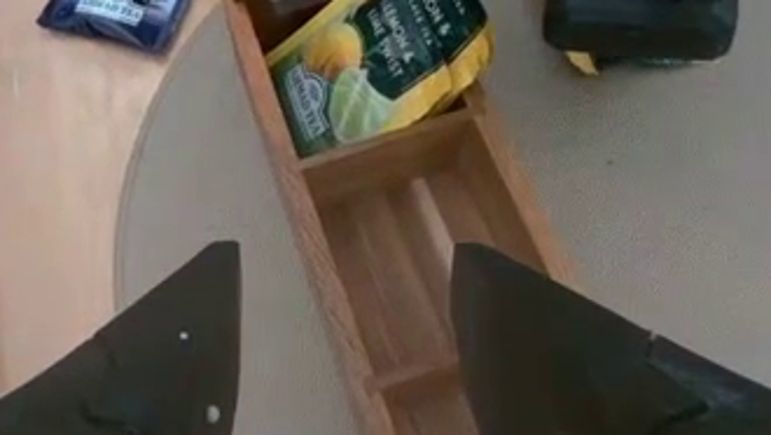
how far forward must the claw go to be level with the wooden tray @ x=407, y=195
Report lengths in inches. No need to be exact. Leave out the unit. 7
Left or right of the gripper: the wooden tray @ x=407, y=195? right
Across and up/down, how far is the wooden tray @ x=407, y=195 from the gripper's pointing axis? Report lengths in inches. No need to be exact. right: 2, down: 3
